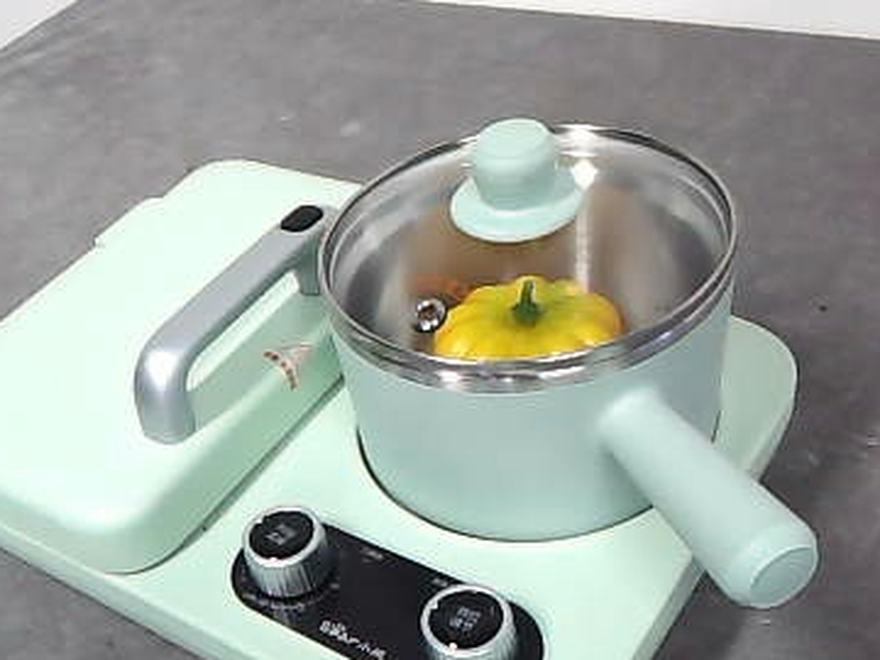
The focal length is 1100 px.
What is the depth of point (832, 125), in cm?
68.7
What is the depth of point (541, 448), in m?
0.396
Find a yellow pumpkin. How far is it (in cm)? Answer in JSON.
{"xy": [531, 316], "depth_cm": 44.2}
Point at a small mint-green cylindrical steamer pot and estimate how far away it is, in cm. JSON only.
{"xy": [541, 446], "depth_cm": 39.6}
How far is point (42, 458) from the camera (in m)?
0.478
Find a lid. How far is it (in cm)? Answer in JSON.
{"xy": [602, 211], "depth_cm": 44.4}
